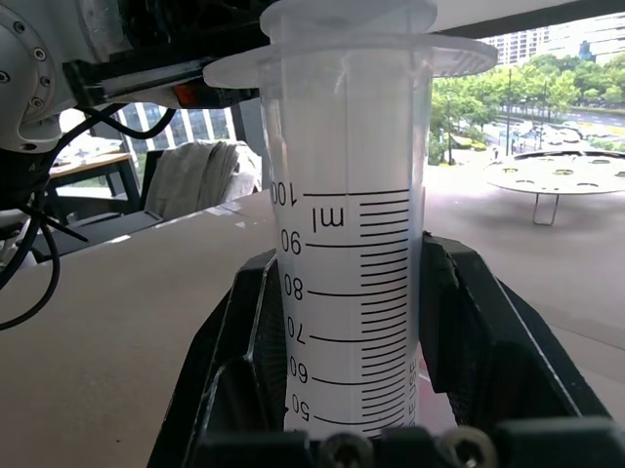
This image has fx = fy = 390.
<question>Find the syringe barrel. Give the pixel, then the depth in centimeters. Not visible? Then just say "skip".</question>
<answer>(346, 292), 8.0 centimeters</answer>
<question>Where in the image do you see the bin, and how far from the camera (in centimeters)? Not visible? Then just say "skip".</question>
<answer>skip</answer>
